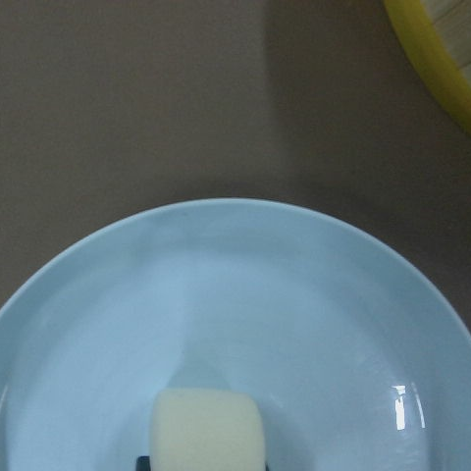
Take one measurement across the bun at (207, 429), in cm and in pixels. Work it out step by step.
True size ≈ 3.1 cm
Edges: (152, 429), (262, 429)
Size in the image = 262 − 152 = 110 px
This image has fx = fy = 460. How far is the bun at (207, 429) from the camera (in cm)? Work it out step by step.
Depth = focal length × true size / size in the image = 460 × 3.1 / 110 = 13.0 cm
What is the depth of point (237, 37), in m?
0.17
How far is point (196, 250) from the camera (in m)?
0.16
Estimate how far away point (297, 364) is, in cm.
16.5
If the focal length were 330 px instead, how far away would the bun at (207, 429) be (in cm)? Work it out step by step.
Depth = focal length × true size / size in the image = 330 × 3.1 / 110 = 9.3 cm
